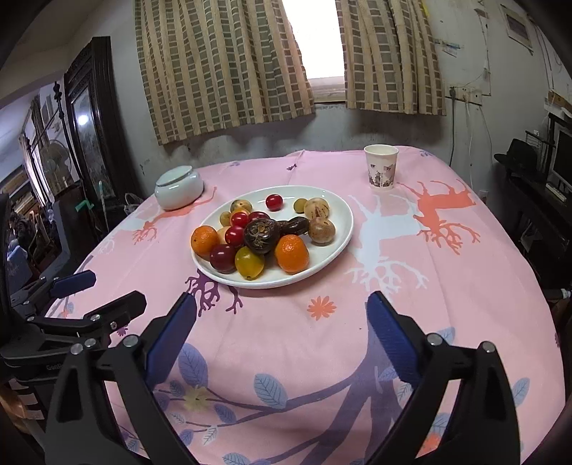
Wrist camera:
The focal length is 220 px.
Question: Give the 3D distance separating the spot at pixel (394, 85) and the spot at pixel (361, 236). Answer in a sentence.
Answer: Going straight from the spot at pixel (394, 85) to the spot at pixel (361, 236) covers 75.5cm.

Question: How far is the spot at pixel (313, 346) located from the spot at pixel (359, 248)? Answer in a sentence.
Answer: The segment joining the spot at pixel (313, 346) and the spot at pixel (359, 248) has a length of 15.9cm.

Question: Give the depth of the spot at pixel (313, 346) relative to the camera. Answer in a sentence.
Answer: The spot at pixel (313, 346) sits 20.4cm from the camera.

Question: distance camera the spot at pixel (207, 318)
Answer in a sentence.
Answer: In camera coordinates, the spot at pixel (207, 318) has a depth of 25.2cm.

Question: So how far away from us is the spot at pixel (394, 85) in this picture? Answer in a sentence.
Answer: From the lens, the spot at pixel (394, 85) is about 64.7cm away.

Question: The spot at pixel (138, 226): how much farther than the spot at pixel (361, 236)? Answer in a sentence.
Answer: The range offset of the spot at pixel (138, 226) beyond the spot at pixel (361, 236) is 16.3cm.

Question: What's the distance between the spot at pixel (138, 226) and the spot at pixel (113, 109)? Answer in a sentence.
Answer: Measured in 3D, the distance from the spot at pixel (138, 226) to the spot at pixel (113, 109) is 122.9cm.

Question: Report the depth value at the spot at pixel (359, 248). Answer in a sentence.
Answer: The spot at pixel (359, 248) has a depth from the camera of 30.4cm.

